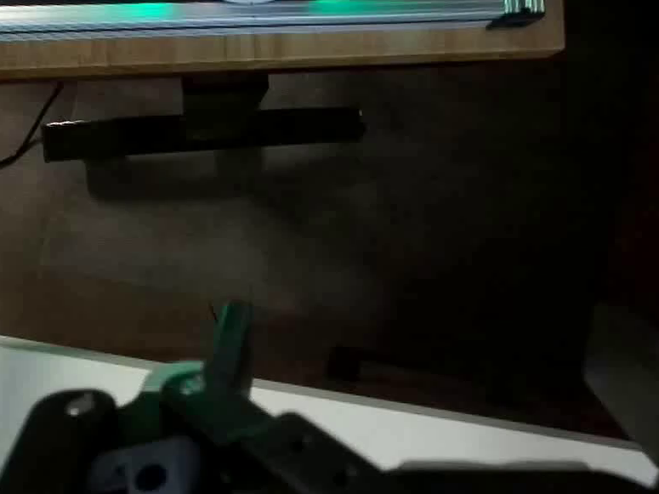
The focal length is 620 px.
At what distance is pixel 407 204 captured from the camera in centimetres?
153.1

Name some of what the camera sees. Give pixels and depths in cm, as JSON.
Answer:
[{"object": "floor", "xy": [261, 241], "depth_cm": 145.1}]

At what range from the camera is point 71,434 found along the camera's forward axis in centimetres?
9.7

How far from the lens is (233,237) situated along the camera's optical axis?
143.5cm

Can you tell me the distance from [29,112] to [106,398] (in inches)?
55.05

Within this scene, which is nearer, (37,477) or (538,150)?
(37,477)

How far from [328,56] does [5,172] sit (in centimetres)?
104.3

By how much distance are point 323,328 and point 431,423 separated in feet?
3.10

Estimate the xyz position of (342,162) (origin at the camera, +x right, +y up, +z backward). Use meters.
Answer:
(0.029, 0.200, -1.489)

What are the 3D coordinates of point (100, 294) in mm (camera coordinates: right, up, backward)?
(-513, -107, -1371)

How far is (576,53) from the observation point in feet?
5.33

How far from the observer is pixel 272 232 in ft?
4.78

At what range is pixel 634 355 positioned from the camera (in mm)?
140

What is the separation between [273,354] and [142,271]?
359 millimetres

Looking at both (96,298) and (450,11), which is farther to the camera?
(96,298)

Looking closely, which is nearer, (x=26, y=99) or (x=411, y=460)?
(x=411, y=460)

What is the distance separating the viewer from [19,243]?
1329 mm

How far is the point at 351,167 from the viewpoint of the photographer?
1.49 m
